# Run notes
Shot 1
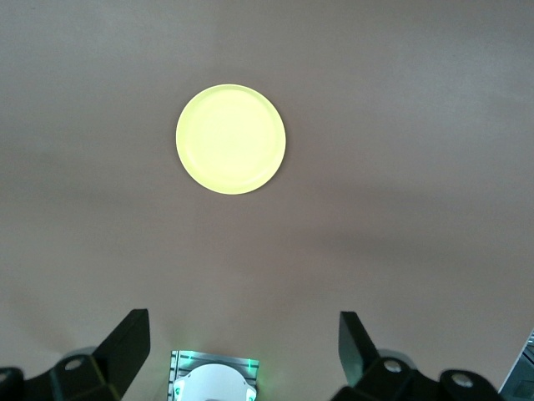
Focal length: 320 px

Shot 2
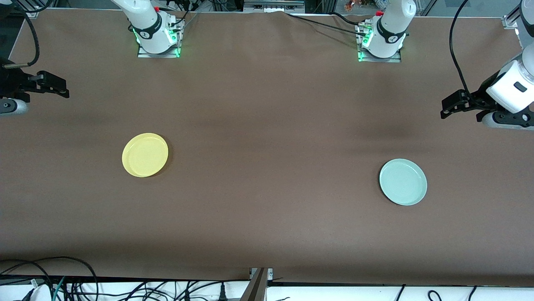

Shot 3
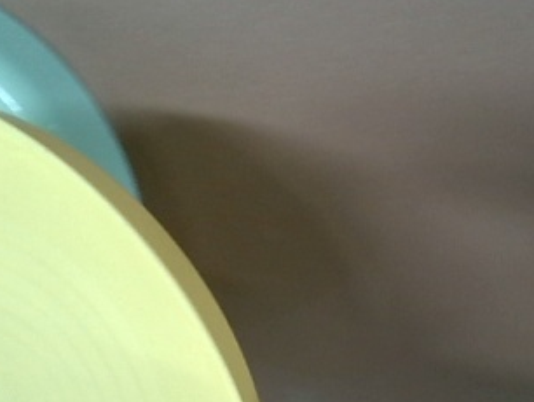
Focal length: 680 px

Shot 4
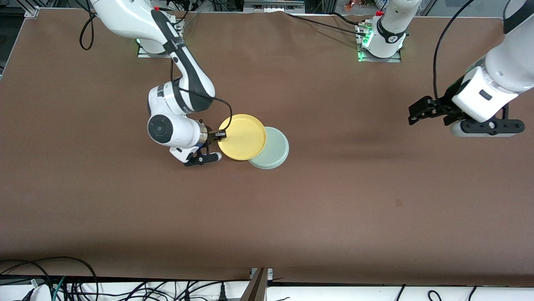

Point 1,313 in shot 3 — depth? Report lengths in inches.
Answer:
7.2
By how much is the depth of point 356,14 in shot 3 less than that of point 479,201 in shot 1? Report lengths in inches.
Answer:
15.7
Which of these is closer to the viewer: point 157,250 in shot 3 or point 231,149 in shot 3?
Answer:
point 157,250 in shot 3
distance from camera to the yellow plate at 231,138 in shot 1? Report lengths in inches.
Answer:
22.1
